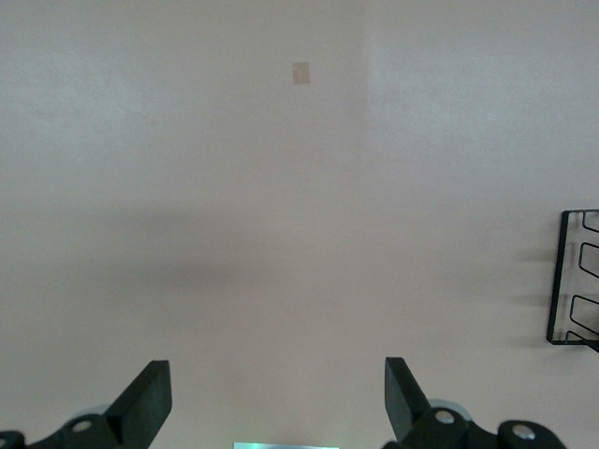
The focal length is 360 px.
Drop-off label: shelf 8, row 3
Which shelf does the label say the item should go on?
The label says it should go on shelf 8.
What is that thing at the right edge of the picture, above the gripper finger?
It is a black wire rack or holder, only partly in view.
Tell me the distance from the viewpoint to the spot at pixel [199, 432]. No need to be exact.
It's 65 centimetres away.
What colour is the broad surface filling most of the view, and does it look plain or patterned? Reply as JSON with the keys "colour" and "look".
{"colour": "off-white", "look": "plain"}
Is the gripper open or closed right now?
The gripper is open, with its two fingers spread well apart.
